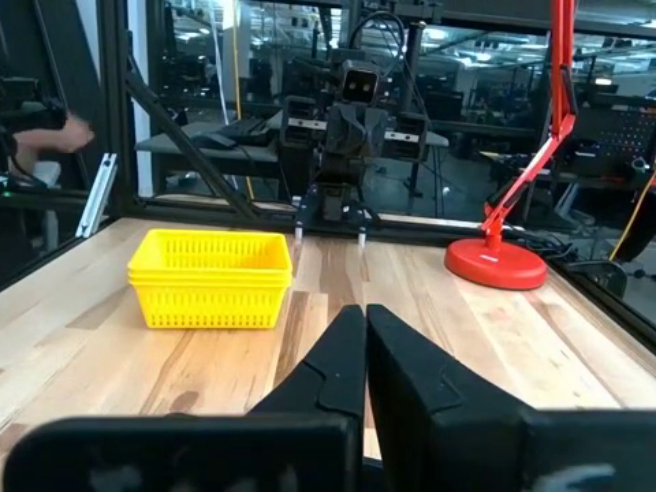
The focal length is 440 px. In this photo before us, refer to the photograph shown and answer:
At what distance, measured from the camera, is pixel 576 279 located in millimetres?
659

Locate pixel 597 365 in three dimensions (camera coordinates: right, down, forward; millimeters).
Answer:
(283, 125, 460)

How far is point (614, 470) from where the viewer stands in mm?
35

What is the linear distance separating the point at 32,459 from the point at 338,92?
2.059ft

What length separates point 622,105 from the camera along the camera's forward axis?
214.2 cm

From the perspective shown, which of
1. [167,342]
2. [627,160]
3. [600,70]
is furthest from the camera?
[600,70]

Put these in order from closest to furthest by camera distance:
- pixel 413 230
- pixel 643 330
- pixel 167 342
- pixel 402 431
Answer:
pixel 402 431, pixel 167 342, pixel 643 330, pixel 413 230

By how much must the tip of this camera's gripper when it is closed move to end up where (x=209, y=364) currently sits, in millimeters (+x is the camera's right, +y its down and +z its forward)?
(-118, 89, 293)

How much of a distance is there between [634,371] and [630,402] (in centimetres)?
6.7

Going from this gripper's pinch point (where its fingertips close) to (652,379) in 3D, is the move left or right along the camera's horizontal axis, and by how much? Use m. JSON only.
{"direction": "right", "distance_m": 0.320}

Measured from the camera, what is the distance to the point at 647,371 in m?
0.460

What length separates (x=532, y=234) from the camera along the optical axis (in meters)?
0.789

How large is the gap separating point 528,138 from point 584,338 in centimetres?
333.7

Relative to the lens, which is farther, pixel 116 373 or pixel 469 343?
pixel 469 343

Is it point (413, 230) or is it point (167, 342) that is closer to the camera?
point (167, 342)

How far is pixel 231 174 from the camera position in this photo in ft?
3.762

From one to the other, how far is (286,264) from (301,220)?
0.969 feet

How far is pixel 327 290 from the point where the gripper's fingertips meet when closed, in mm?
463

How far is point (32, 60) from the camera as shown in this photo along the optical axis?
2.481 m

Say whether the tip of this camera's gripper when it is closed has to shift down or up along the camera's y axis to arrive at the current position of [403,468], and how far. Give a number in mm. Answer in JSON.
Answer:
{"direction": "down", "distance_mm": 18}

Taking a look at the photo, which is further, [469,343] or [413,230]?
[413,230]

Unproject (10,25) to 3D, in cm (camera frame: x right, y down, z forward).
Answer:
(-171.6, -119.2, 234.3)

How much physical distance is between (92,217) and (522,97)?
11.583ft

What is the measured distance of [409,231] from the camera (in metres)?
0.792

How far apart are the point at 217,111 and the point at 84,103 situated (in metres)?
1.067

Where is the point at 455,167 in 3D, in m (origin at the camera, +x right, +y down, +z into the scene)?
(1.010, -0.622, 3.490)

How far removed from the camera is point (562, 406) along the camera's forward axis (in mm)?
392
